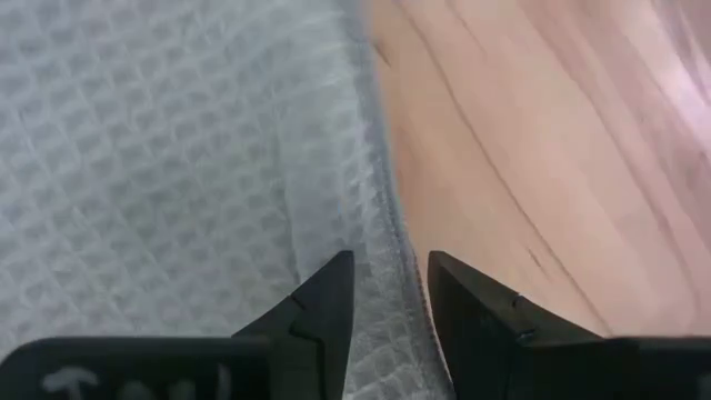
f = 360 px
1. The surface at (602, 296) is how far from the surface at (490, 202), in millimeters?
approx. 81 mm
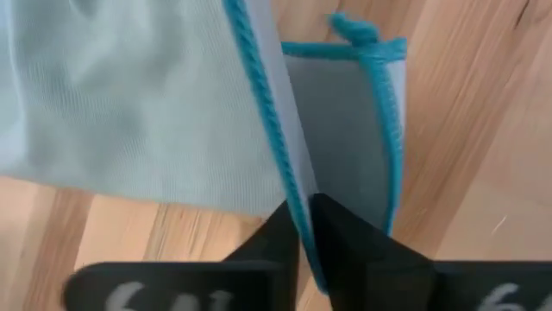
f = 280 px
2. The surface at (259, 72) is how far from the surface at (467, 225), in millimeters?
approx. 104 mm
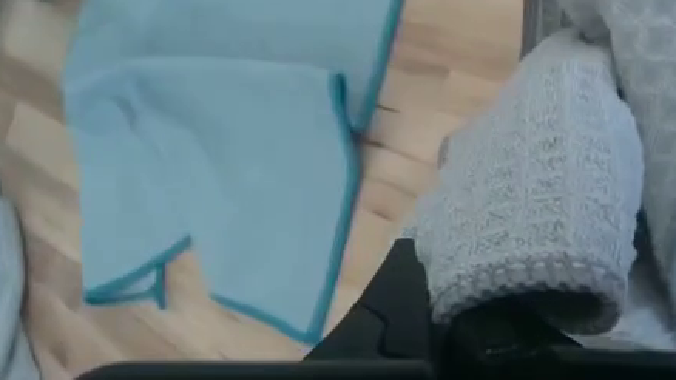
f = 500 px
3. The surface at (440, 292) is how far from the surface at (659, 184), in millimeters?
approx. 67 mm
